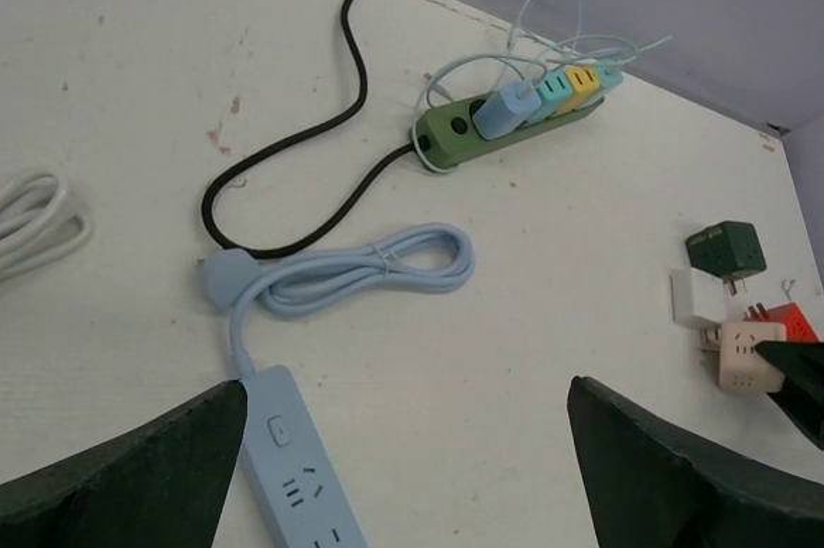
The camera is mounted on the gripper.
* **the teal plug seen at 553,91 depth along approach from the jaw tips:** 36.9 centimetres
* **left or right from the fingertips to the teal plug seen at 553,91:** Right
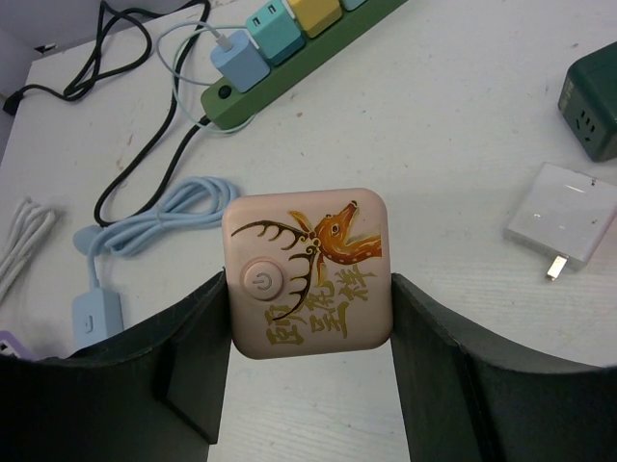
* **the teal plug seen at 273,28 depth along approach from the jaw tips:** 29.1 centimetres
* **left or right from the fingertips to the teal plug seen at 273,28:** Left
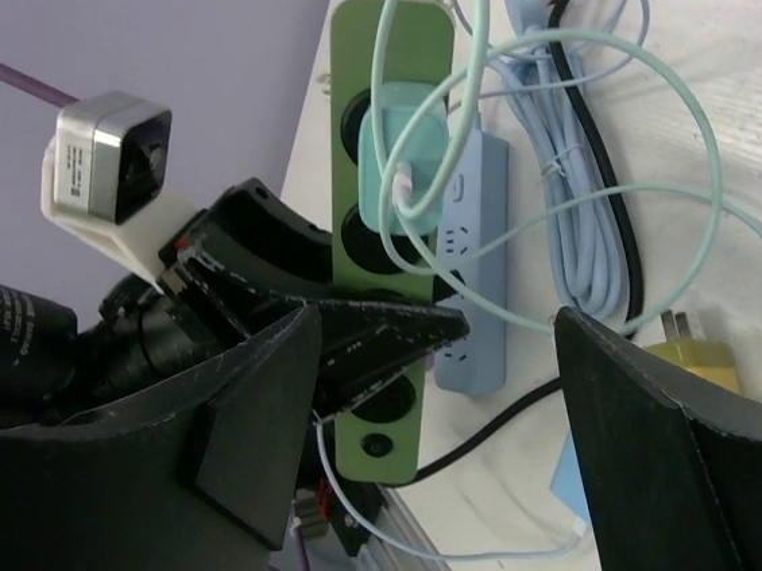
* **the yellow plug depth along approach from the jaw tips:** 2.7 centimetres
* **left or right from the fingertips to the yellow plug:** Right
